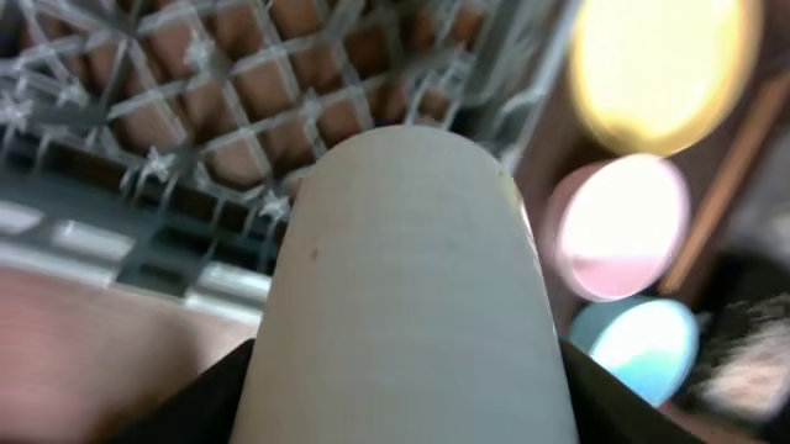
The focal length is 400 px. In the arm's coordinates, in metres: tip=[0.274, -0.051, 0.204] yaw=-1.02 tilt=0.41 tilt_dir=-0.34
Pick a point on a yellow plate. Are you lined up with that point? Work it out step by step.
Yellow plate: at (662, 53)
Spot straight below the gripper: (305, 215)
Error right in the picture: about 0.310 m
Error up in the picture: about 0.131 m
Picture right, in the arm's axes = (cos(yaw), sin(yaw)) = (cos(-1.02), sin(-1.02)) = (0.523, -0.852)
Picture up, in the arm's axes = (-sin(yaw), cos(yaw)) = (0.852, 0.523)
Move = error right * picture right + error up * picture up = 0.310 * (0.523, -0.852) + 0.131 * (0.852, 0.523) = (0.274, -0.196) m
New position = tip + move = (0.274, -0.051) + (0.274, -0.196) = (0.548, -0.247) m
Distance to move = sqrt(0.274^2 + (-0.196)^2) = 0.337 m
Lined up (within 0.02 m)? 0.337 >= 0.02, so no
